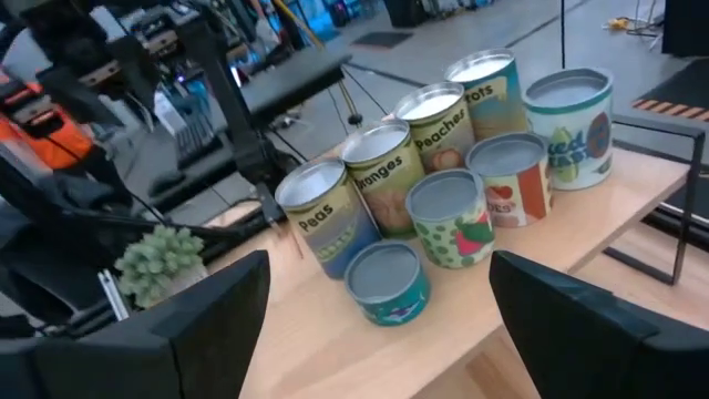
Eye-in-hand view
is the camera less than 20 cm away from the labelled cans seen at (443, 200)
no
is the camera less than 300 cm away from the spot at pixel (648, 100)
yes
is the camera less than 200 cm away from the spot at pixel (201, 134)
yes
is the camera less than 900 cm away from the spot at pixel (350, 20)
yes
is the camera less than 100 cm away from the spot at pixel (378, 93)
no
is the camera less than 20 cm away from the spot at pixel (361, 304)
no
